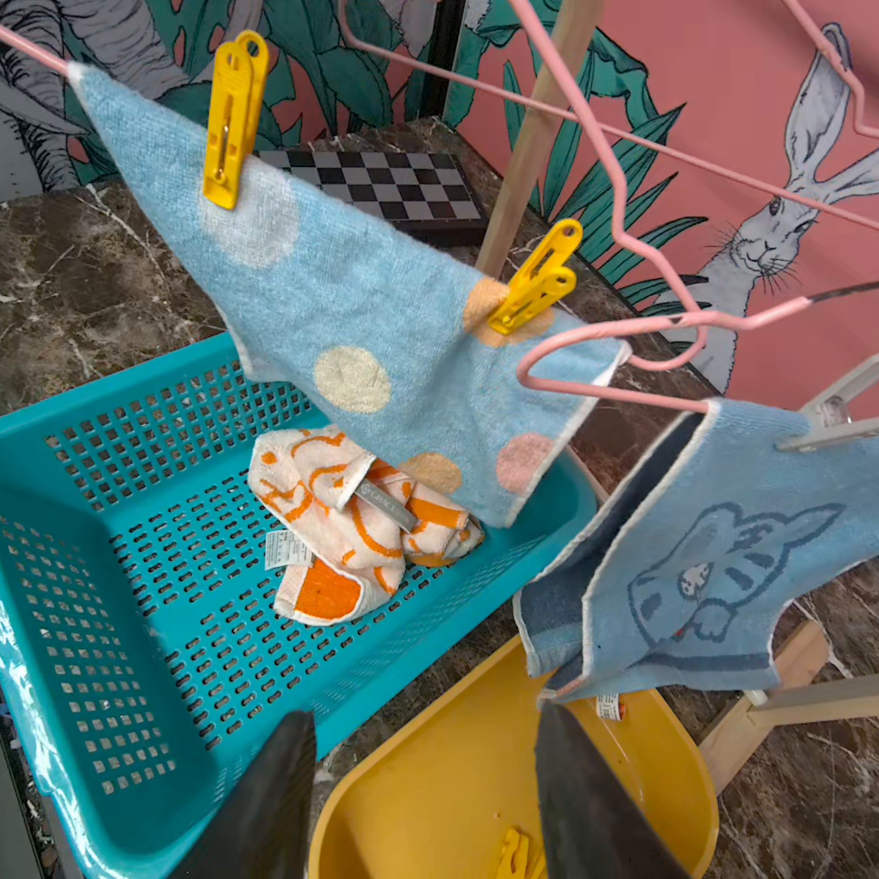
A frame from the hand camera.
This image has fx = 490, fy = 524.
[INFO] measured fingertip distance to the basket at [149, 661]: 31.8 cm.
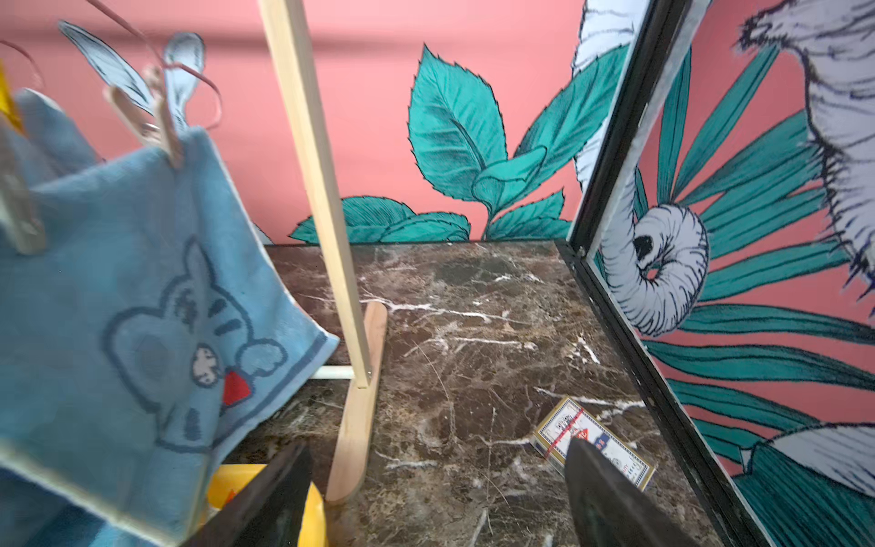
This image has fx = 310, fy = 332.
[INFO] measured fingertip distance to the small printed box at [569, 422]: 24.9 cm.
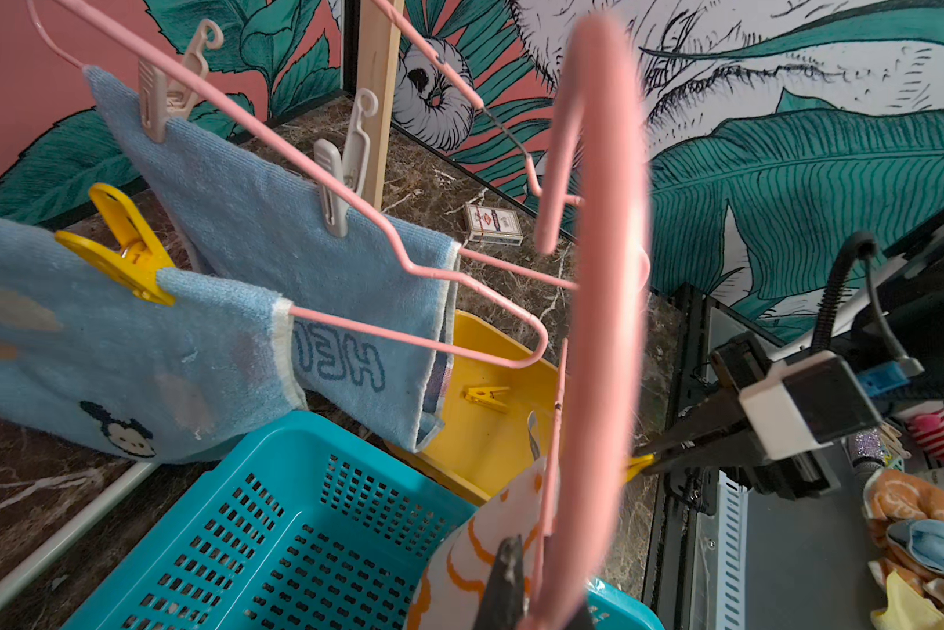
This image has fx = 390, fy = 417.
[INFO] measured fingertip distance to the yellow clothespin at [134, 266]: 18.6 cm.
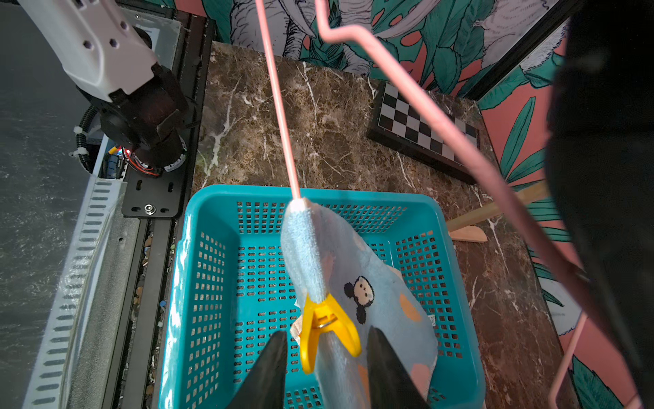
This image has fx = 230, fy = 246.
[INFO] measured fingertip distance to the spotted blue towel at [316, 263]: 3.8 cm.
